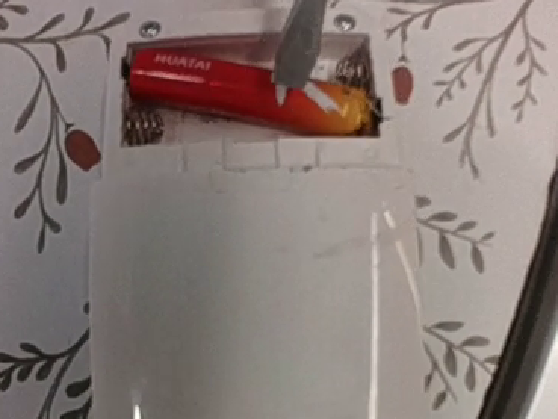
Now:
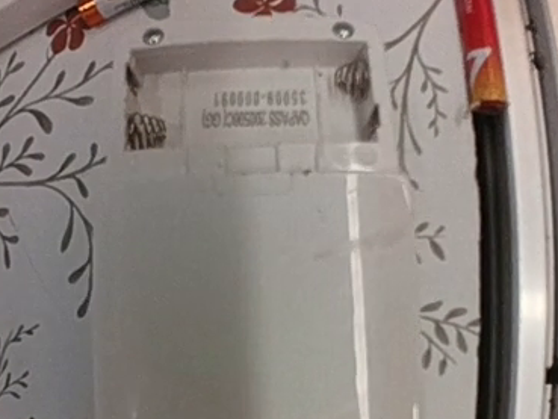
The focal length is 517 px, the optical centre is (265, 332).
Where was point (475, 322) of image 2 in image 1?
[493, 359]
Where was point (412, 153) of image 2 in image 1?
[483, 133]
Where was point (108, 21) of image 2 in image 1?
out of view
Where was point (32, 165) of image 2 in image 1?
[10, 19]
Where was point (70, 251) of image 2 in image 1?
[24, 134]
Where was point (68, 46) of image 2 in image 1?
out of view
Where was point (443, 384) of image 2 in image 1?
out of view
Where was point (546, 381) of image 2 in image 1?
out of view
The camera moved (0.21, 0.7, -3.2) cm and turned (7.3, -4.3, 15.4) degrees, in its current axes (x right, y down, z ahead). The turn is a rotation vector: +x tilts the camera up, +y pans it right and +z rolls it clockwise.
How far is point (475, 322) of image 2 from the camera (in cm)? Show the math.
Match in image 1: (493, 359)
Lens distortion: too large to triangulate
Estimated depth ≈ 13.2 cm
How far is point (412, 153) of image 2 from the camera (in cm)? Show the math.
Match in image 1: (483, 133)
Lens distortion: too large to triangulate
Estimated depth ≈ 13.0 cm
